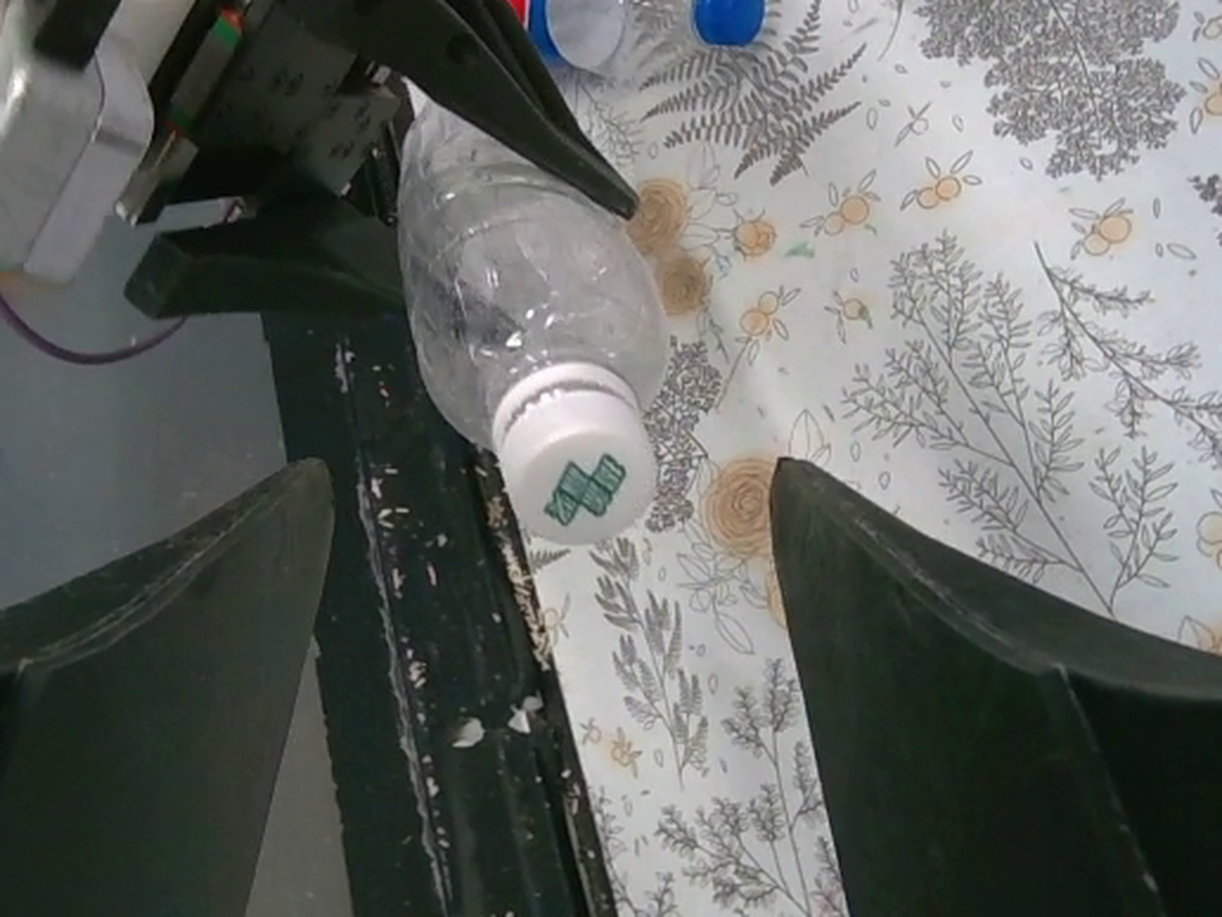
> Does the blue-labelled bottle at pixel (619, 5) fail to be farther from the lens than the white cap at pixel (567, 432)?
no
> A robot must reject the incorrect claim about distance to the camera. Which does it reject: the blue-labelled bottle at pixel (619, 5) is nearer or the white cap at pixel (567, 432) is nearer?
the blue-labelled bottle is nearer
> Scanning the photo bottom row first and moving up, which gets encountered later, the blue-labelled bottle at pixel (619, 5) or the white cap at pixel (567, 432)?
the blue-labelled bottle
